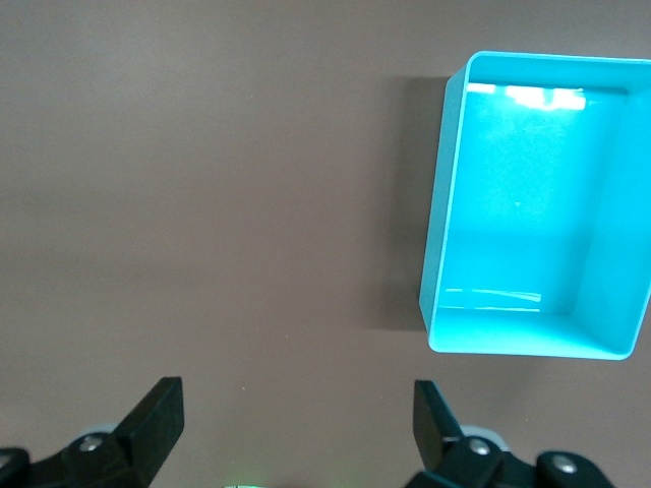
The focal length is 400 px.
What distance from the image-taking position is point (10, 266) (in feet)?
1.754

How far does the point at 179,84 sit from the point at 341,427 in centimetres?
53.0

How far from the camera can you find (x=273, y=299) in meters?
0.545

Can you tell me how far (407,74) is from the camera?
46.4 centimetres

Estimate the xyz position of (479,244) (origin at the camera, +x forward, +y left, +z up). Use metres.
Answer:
(0.518, -0.200, 0.001)

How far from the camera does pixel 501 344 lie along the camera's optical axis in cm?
46.2

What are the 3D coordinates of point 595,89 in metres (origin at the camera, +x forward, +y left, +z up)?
(0.461, -0.317, 0.184)

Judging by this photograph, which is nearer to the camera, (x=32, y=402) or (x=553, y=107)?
(x=553, y=107)

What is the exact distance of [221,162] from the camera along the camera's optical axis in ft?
1.621

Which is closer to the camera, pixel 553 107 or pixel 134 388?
pixel 553 107

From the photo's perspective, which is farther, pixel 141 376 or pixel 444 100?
pixel 141 376

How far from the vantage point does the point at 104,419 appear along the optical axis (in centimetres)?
60.4

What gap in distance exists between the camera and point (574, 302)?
0.536m

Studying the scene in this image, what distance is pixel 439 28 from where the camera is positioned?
0.450 meters

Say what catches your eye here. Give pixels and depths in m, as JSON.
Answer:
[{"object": "turquoise bin", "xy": [439, 254], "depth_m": 0.427}]

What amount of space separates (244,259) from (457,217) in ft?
0.936

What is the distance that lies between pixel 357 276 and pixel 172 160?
28.2 cm

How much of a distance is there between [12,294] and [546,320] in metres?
0.737
